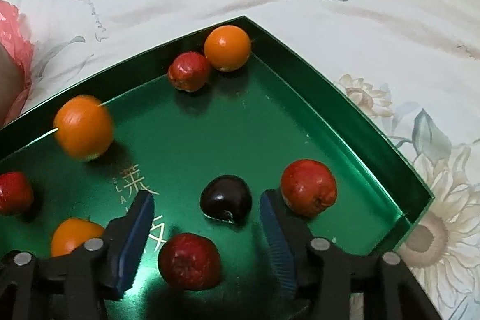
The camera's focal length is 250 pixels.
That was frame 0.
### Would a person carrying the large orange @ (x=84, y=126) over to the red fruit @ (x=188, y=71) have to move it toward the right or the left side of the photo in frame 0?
right

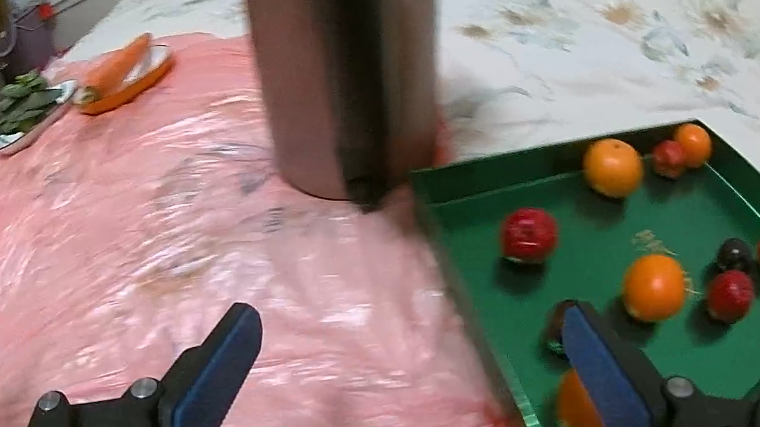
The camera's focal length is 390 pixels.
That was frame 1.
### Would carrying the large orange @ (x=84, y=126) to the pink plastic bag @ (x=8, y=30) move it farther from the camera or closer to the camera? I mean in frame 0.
farther

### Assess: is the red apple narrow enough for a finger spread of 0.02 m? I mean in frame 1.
No.

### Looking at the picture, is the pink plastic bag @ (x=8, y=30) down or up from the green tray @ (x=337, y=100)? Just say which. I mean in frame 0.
up

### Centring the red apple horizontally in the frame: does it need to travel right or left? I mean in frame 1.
left

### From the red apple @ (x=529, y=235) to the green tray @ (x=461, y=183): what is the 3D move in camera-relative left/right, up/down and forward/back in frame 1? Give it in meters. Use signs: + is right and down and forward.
[-0.030, -0.029, 0.056]

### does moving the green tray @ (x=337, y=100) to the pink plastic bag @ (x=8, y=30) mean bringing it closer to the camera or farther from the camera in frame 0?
farther

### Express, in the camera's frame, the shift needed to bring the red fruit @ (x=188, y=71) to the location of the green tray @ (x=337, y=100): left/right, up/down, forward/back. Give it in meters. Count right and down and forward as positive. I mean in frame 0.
[0.106, 0.023, -0.027]

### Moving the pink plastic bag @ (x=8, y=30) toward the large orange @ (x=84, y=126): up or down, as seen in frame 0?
down

